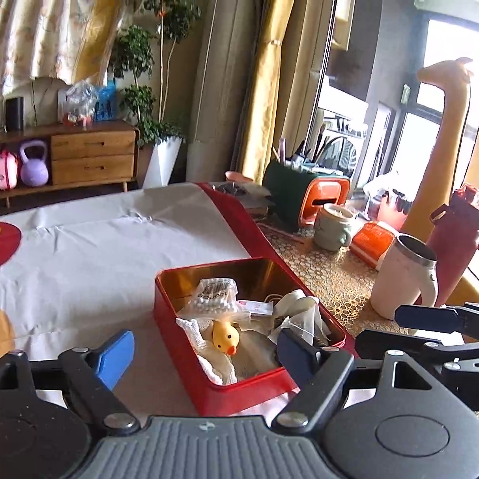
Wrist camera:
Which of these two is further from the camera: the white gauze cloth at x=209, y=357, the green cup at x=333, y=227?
the green cup

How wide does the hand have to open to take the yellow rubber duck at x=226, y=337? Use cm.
~2.7 cm

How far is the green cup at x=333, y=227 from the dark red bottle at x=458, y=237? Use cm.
~26.4 cm

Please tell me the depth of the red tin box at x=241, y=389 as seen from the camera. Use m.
~0.242 m

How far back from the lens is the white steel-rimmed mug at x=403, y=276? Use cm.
~38.6 cm

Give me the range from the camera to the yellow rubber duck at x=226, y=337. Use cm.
~28.1 cm

